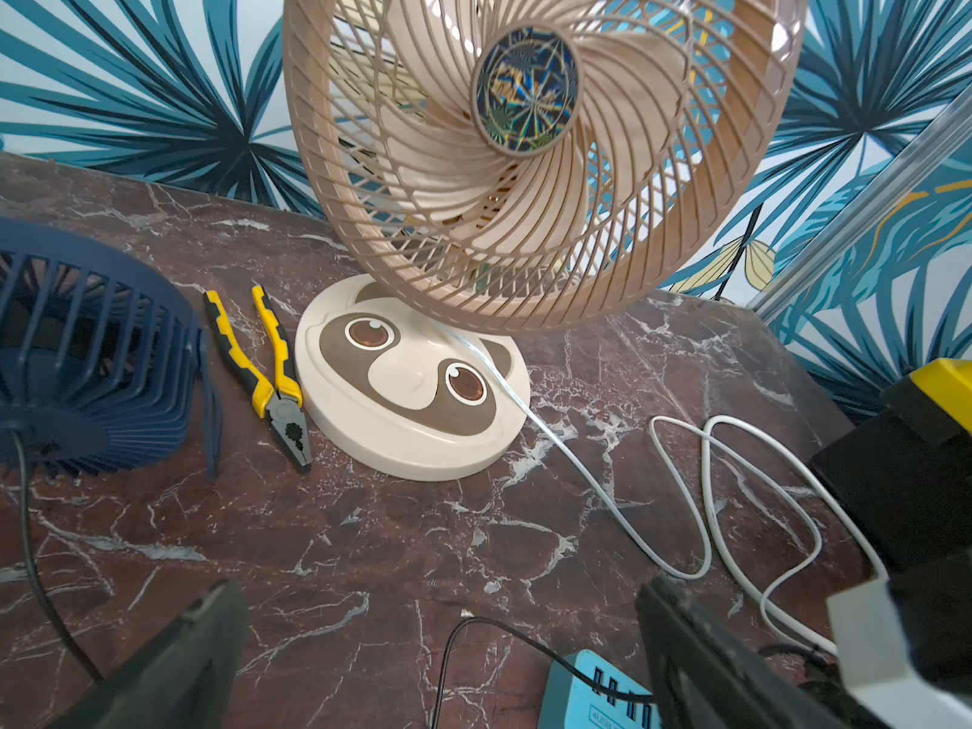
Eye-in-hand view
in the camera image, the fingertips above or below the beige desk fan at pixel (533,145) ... Below
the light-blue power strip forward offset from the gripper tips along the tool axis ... 7 cm
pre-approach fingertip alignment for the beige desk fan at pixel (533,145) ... Right 4 cm; up 9 cm
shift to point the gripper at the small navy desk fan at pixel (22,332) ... Left 16 cm; up 3 cm
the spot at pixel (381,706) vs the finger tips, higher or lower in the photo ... Lower
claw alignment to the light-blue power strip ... Right 7 cm; down 17 cm
